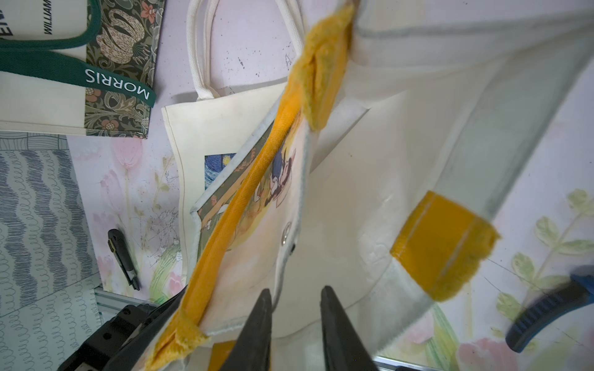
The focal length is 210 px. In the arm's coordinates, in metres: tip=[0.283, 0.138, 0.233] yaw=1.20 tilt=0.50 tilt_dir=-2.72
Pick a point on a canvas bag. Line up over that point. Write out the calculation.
Canvas bag: at (211, 125)
Where the gripper would land: (351, 201)
Offset right in the picture ≈ -0.232 m
Offset up in the picture ≈ 0.106 m
Picture right, in the arm's axes = (cos(yaw), sin(yaw)) = (cos(1.20), sin(1.20)) = (0.362, 0.932)
Picture up, in the arm's axes = (-sin(yaw), cos(yaw)) = (-0.932, 0.362)
Move = offset right * picture right + offset up * picture up = -0.232 * (0.362, 0.932) + 0.106 * (-0.932, 0.362) = (-0.183, -0.178) m
Target = tip + move = (0.283, 0.138) + (-0.183, -0.178) = (0.100, -0.040) m
Distance to move = sqrt((-0.183)^2 + (-0.178)^2) = 0.255 m
Lined up already (within 0.02 m)? 0.255 >= 0.02, so no
